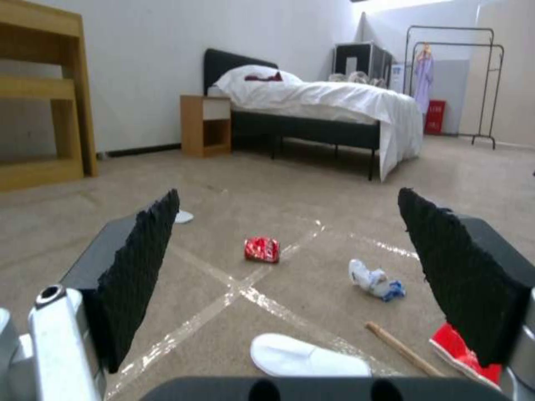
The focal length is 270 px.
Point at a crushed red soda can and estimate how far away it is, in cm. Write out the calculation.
Position in the image: (261, 248)
Opposite edges: (244, 247), (279, 251)
Apparent size = √((279 - 244)² + (251 - 247)²) = 35 px
Real size ≈ 13.2 cm
Distance from the camera = focal length × real size / apparent size = 270 × 13.2 / 35 = 101.8 cm
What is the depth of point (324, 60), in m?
5.336
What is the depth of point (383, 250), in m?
1.137
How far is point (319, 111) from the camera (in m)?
2.325
